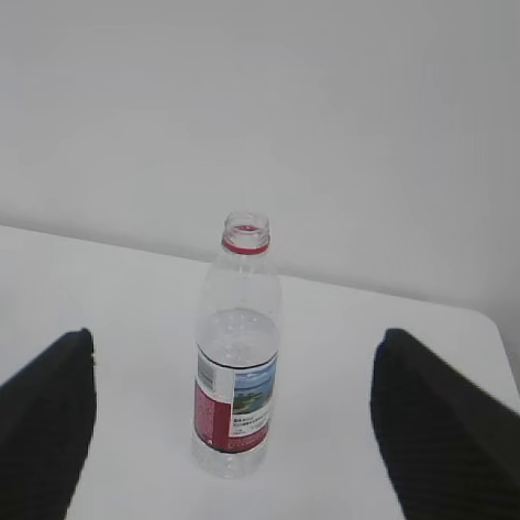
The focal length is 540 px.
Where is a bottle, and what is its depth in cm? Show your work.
Pixel: (238, 338)
Endpoints: (195, 343), (278, 346)
Apparent span = sqrt((278 - 195)**2 + (346 - 343)**2) = 83 px
Real span ~ 6.0 cm
Distance = focal length * real span / apparent span = 540 * 6.0 / 83 = 39.0 cm
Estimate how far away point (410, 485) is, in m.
0.098
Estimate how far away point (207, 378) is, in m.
0.390
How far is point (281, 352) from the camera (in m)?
0.562
